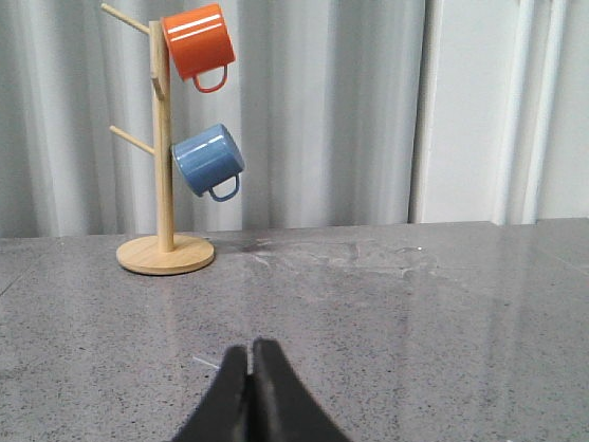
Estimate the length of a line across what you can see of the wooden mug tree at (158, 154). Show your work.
Real size ≈ 27.4 cm
Edge pixels: (151, 22), (166, 274)
Size in the image = √((166 − 151)² + (274 − 22)²) = 252 px
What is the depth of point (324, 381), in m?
0.40
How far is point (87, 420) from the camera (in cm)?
35.7
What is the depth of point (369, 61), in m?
0.75
